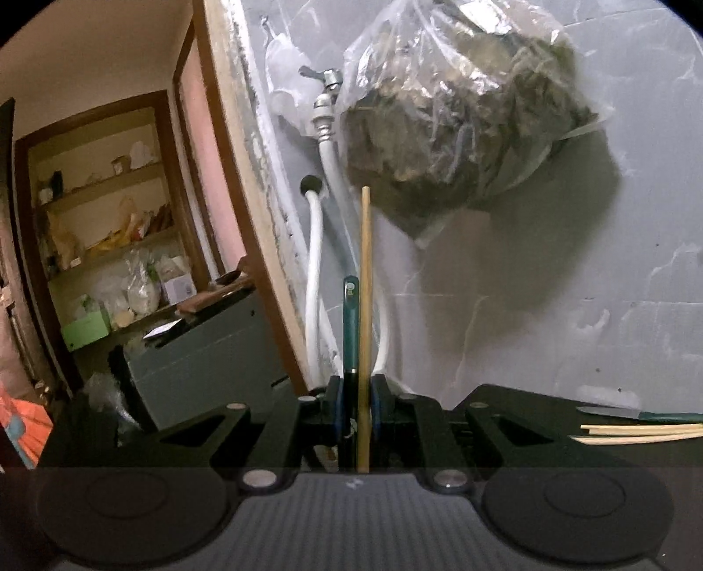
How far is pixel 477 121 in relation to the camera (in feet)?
0.671

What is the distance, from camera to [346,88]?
237 millimetres

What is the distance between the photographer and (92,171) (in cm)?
121.0

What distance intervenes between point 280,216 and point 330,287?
0.155m

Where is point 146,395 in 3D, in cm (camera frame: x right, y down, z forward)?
(-53.8, 23.8, 69.1)

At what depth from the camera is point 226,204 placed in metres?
1.182

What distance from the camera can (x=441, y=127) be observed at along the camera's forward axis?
0.221 m

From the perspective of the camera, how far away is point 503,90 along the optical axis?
0.588 ft

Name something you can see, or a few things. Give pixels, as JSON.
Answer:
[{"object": "knife", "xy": [633, 413]}, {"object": "bamboo chopstick", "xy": [364, 286]}, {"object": "teal-handled utensil", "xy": [350, 325]}]

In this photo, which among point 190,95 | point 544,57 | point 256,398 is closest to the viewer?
point 544,57

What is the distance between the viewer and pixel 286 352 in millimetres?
649

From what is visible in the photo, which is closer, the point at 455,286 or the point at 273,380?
the point at 455,286

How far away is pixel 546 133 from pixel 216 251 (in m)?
1.502

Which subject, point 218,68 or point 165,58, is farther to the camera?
point 165,58

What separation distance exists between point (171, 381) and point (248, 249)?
43.1 cm

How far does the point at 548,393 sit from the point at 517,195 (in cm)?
26.1

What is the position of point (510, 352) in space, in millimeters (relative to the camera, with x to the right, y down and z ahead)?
(211, 69, 409)

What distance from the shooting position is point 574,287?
30.9 cm
